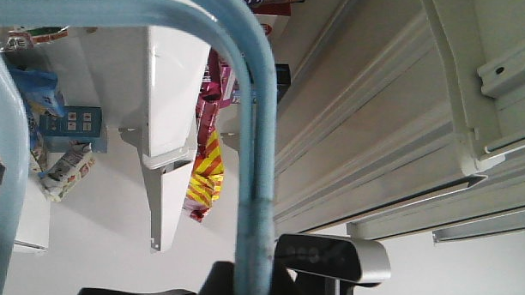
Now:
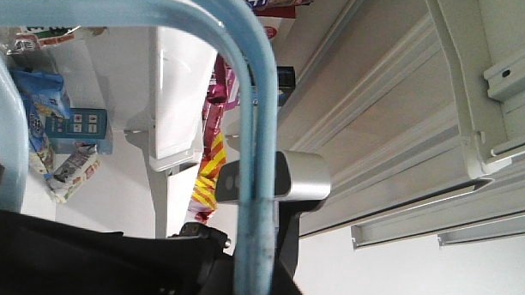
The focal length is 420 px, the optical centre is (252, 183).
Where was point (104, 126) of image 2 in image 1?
[98, 124]
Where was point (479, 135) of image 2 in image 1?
[472, 131]
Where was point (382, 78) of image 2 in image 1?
[376, 75]
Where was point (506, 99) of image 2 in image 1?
[500, 95]
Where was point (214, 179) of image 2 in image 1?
[208, 177]
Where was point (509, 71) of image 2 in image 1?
[502, 68]
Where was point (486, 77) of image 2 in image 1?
[480, 74]
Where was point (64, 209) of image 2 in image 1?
[59, 208]
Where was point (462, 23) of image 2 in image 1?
[456, 20]
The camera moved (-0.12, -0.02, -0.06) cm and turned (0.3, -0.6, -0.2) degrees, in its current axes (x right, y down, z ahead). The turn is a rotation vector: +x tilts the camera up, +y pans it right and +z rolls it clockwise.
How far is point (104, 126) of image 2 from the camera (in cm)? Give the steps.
In image 1: (98, 124)
Lens distortion: small
Corrected for the turn = (98, 124) rotated by (-0.3, 0.6, 0.2) degrees = (103, 126)
Disparity in x = 103 - 104 = -1 px, too small to triangulate
Depth: about 99.4 cm
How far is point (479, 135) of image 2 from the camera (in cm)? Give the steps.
In image 1: (472, 131)
Lens distortion: small
Corrected for the turn = (472, 131) rotated by (-0.3, 0.6, 0.2) degrees = (478, 134)
Disparity in x = 478 - 479 = -1 px, too small to triangulate
Depth: about 39.7 cm
